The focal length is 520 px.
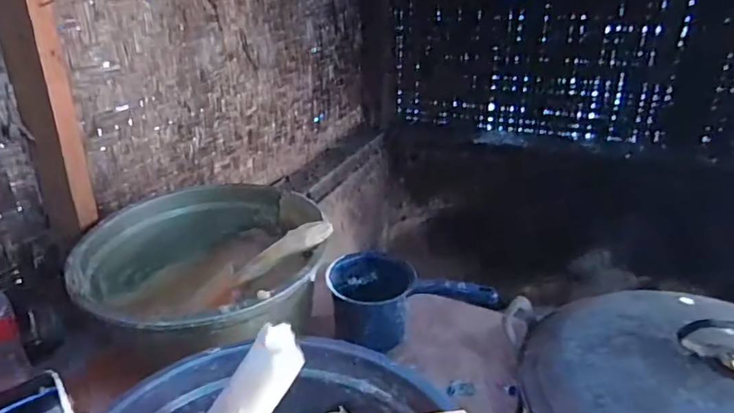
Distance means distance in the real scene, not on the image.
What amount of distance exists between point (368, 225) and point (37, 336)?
52.75 inches

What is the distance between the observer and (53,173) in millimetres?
876

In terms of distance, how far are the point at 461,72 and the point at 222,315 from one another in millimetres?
1616

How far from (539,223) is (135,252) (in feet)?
5.583

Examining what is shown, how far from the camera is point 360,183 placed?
1980 millimetres

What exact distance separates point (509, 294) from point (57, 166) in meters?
1.880

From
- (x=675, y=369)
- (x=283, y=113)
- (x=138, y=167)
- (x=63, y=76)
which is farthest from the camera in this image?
(x=283, y=113)

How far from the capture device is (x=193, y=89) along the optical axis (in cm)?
120.0

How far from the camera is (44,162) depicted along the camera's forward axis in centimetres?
87.5

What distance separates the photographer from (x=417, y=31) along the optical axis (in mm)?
2062

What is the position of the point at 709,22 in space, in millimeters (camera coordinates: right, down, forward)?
(1046, -568, 1722)

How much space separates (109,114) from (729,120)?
72.31 inches

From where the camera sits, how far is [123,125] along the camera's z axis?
1044 millimetres

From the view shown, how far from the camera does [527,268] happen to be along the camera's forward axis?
7.235 feet

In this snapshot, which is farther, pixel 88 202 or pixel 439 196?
pixel 439 196

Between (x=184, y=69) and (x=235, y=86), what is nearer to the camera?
(x=184, y=69)

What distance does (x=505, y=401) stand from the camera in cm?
76.6

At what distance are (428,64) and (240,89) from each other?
3.154 feet

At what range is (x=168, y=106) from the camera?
44.95 inches

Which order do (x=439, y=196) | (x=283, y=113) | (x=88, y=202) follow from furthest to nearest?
(x=439, y=196) > (x=283, y=113) > (x=88, y=202)

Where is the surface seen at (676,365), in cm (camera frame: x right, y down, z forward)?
(38.9, 20.2, 69.7)

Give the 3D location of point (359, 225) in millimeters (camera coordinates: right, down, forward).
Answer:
(-35, 75, 2036)

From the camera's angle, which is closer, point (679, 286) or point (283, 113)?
point (283, 113)
